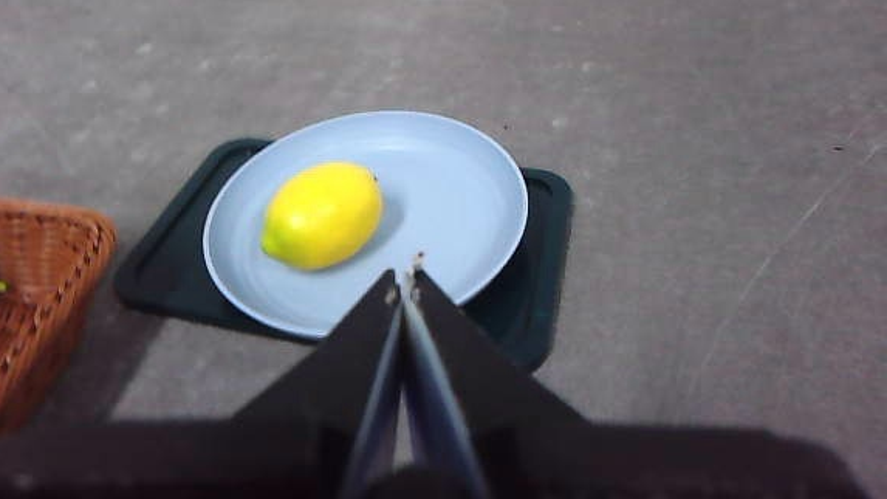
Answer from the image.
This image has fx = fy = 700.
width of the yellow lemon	61 mm
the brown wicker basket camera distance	431 mm
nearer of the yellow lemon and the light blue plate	The yellow lemon
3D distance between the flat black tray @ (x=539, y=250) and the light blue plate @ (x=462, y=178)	72 mm
